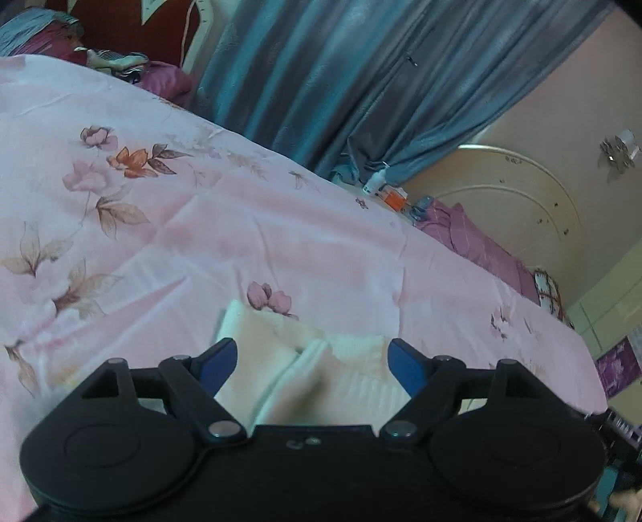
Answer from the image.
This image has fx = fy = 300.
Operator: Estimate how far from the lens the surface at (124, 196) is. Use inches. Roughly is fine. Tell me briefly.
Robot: Depth: 8 inches.
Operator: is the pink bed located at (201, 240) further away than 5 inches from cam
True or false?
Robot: True
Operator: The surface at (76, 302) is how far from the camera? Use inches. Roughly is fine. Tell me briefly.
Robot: Maybe 6 inches.
